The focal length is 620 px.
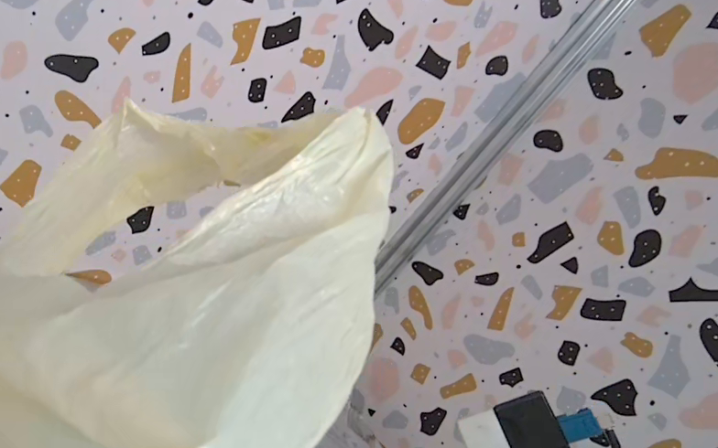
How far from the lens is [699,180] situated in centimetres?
84.2

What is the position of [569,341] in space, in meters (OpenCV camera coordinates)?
(0.238, 0.141, 0.859)

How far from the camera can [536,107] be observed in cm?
93.7

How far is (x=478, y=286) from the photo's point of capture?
3.054 ft

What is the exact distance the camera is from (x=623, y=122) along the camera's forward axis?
89.4 cm

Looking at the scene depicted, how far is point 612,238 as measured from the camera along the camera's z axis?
867 millimetres

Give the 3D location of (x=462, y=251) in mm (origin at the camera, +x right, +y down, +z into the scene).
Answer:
(129, 43, 955)

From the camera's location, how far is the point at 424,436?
2.977 feet

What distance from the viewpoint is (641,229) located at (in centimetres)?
85.6

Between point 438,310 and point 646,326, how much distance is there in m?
0.24

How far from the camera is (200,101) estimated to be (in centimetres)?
65.5

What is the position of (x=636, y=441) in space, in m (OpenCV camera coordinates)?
(0.293, 0.234, 0.799)

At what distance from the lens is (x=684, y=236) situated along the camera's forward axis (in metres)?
0.83
